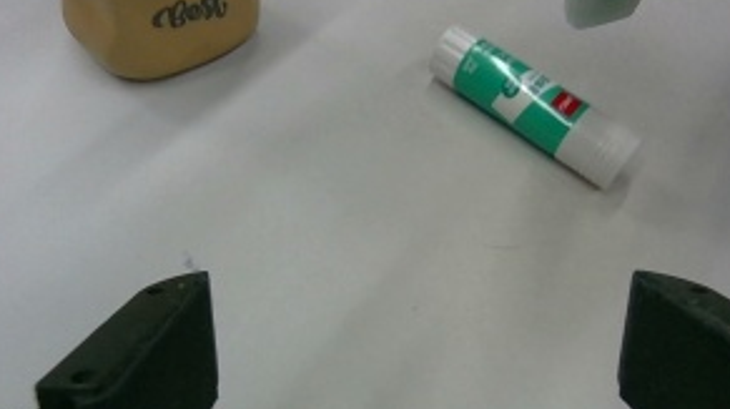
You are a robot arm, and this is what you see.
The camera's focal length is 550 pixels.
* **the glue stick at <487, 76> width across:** 2.4 cm
